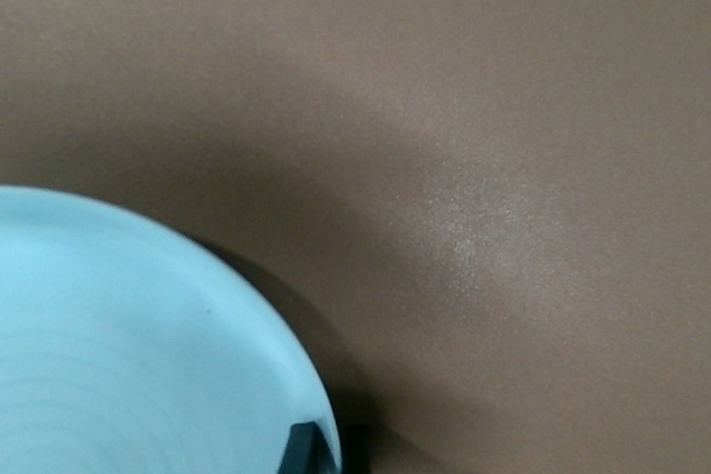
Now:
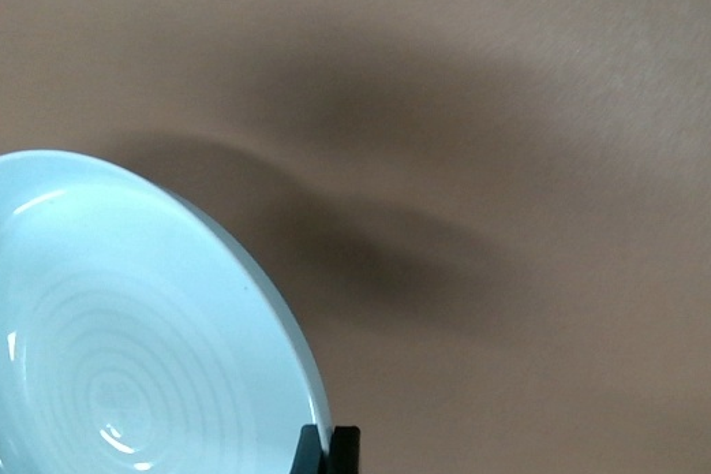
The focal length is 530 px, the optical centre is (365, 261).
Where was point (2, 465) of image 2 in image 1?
out of view
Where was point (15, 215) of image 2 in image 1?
out of view
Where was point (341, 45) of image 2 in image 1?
[56, 158]
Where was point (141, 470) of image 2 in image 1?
out of view
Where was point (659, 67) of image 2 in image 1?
[474, 282]
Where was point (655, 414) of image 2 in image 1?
out of view
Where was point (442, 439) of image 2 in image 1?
out of view
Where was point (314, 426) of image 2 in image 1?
on the gripper
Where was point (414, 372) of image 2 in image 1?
out of view
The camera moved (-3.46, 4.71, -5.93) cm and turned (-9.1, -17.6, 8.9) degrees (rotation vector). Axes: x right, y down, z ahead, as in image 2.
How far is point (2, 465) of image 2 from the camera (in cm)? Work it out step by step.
In image 1: out of view, so can't triangulate
Depth by eye ≈ 19.3 cm
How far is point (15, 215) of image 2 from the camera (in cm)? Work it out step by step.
In image 1: out of view, so can't triangulate
Depth by eye ≈ 16.7 cm
